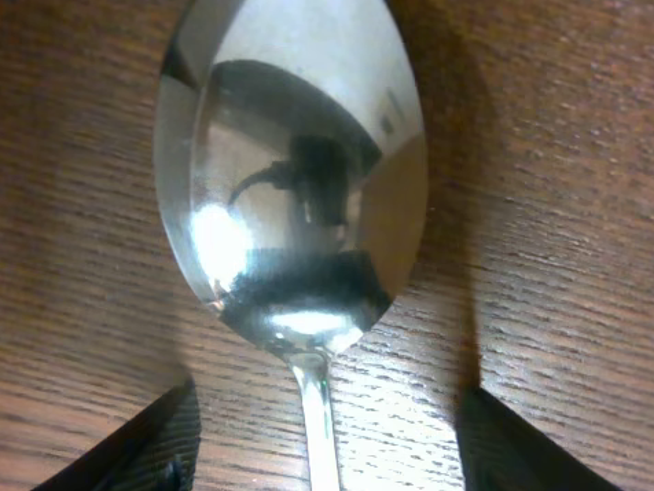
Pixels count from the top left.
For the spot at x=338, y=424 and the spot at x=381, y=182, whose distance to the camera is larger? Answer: the spot at x=338, y=424
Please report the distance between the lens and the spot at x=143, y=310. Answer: 0.089 metres
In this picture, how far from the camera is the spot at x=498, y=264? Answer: 0.085 metres
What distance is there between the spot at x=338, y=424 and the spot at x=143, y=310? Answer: 0.049 metres
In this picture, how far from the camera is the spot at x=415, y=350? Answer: 0.092 metres
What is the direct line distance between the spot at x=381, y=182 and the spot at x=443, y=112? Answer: 0.018 metres
